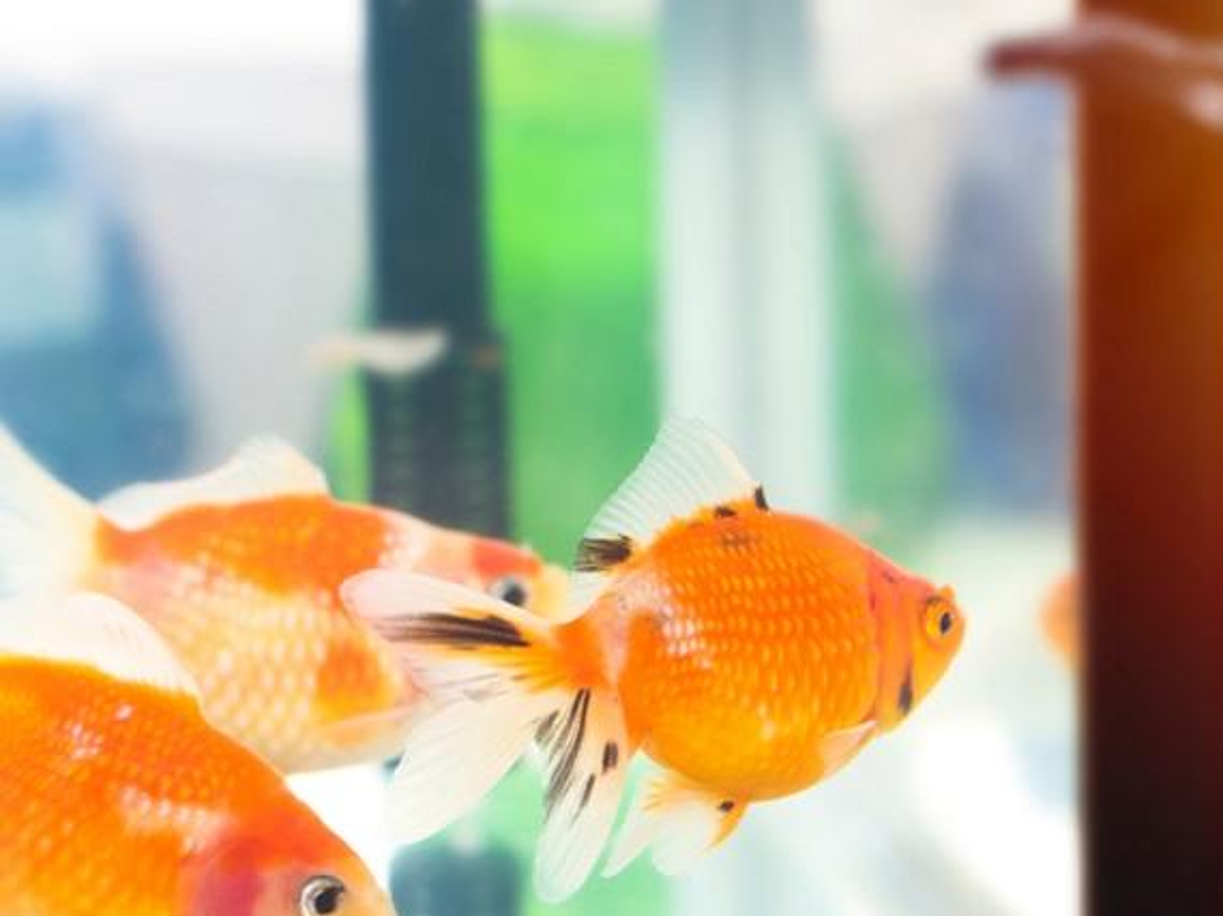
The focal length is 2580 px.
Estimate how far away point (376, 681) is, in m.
0.33
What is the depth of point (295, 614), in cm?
33.5
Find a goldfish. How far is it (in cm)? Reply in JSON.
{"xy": [661, 666], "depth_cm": 32.4}
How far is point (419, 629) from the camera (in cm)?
30.5
